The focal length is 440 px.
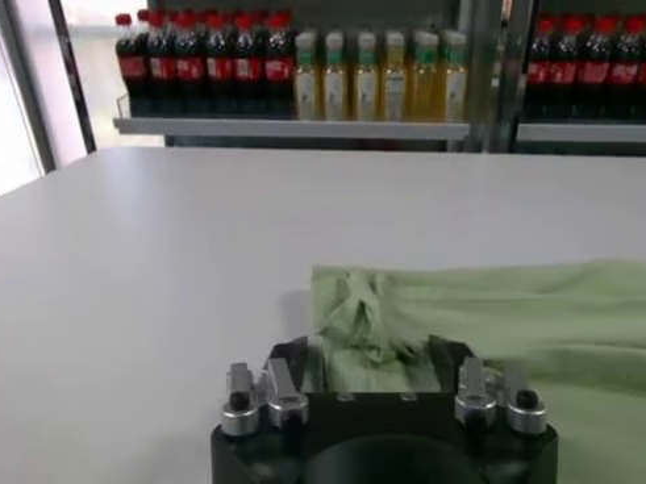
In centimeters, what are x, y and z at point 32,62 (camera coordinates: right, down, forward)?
(-115.2, -71.1, 177.2)

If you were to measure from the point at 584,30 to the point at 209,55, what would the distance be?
904mm

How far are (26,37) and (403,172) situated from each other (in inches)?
74.11

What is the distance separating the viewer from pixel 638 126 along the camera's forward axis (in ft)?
3.371

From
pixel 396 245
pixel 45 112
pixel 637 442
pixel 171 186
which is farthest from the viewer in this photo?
pixel 45 112

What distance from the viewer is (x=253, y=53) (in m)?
1.056

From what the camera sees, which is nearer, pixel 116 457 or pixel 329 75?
pixel 116 457

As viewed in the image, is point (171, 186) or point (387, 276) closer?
point (387, 276)

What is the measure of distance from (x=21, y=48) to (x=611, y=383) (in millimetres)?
2180

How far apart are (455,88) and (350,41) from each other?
28.6 centimetres

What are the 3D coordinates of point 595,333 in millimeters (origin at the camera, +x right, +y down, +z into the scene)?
(152, 51, 234)

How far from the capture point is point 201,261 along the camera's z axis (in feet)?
1.081

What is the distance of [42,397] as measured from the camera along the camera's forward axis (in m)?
0.214

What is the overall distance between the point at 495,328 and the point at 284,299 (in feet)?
0.438

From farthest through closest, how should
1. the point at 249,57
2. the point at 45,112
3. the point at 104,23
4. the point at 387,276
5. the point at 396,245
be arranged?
1. the point at 45,112
2. the point at 104,23
3. the point at 249,57
4. the point at 396,245
5. the point at 387,276

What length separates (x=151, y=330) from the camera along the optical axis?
0.259m

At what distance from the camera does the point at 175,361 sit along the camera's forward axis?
23.6cm

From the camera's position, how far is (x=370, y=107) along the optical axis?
108.4 cm

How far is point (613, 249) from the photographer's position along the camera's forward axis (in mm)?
342

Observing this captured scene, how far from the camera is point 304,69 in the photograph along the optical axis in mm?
1064

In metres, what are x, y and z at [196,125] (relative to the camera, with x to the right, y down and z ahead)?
(-0.318, -0.294, 1.117)

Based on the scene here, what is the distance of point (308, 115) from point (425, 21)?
0.538 m

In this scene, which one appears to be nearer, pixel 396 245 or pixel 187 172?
pixel 396 245
